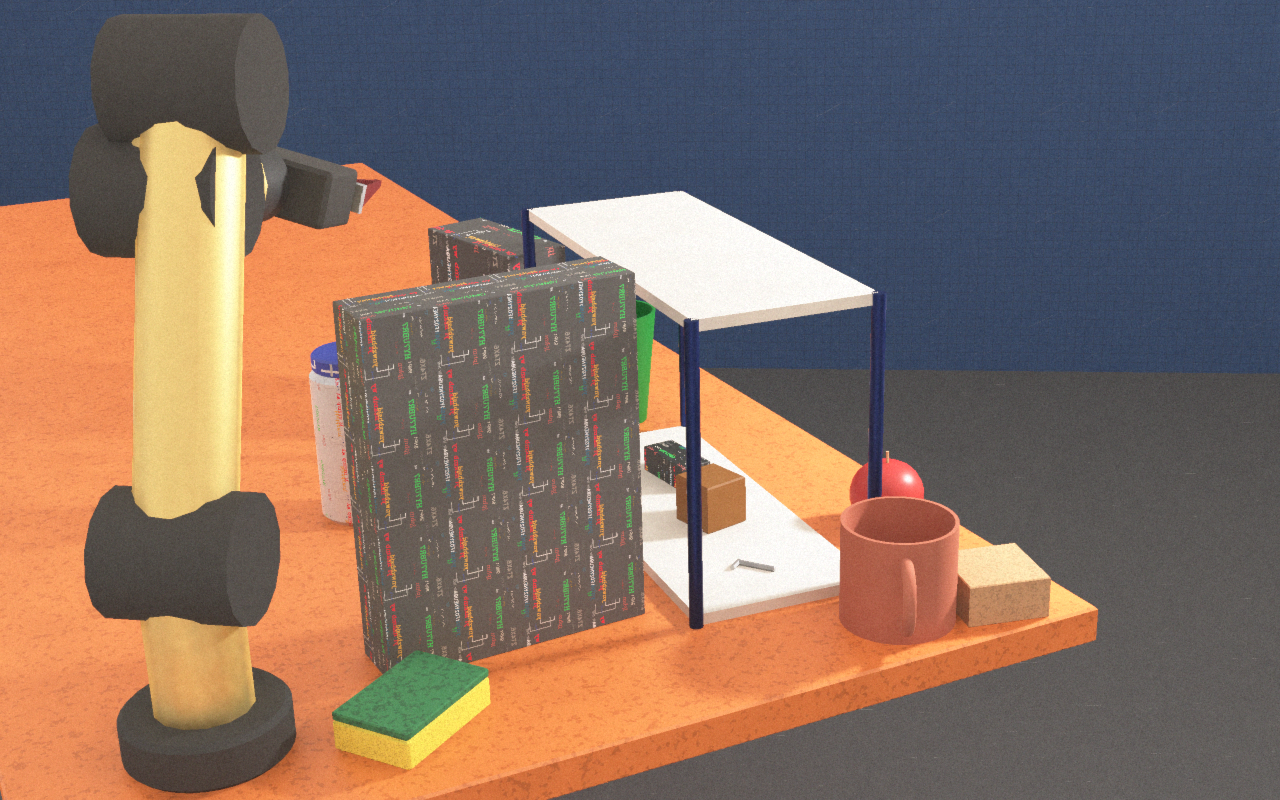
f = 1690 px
(1) which one is more distant the box near (493, 459) or the block near (716, 498)
Solution: block
(2) Give me the range from the camera to point (674, 659). Answer in feet. Roughly is fine. Digits only.
Solution: 4
(3) what depth is the sponge near (411, 709) at
Answer in feet. Roughly is fine. Digits only.
Solution: 4
(4) what depth is point (866, 606) at
Answer in feet. Roughly is fine. Digits only.
Solution: 4
(5) From the camera, how far is point (275, 533) (feet)? Roughly is fine. Digits only.
Solution: 4
